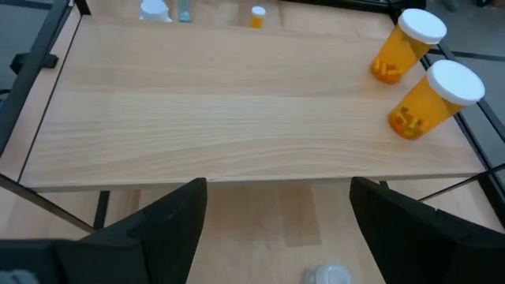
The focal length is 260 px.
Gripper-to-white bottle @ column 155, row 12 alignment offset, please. Left 16.1 centimetres, then up 10.7 centimetres.
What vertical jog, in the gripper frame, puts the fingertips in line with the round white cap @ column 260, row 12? Up 11.6 centimetres.
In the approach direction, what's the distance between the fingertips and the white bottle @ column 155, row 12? 33.8 centimetres.
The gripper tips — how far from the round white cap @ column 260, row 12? 44.4 centimetres.
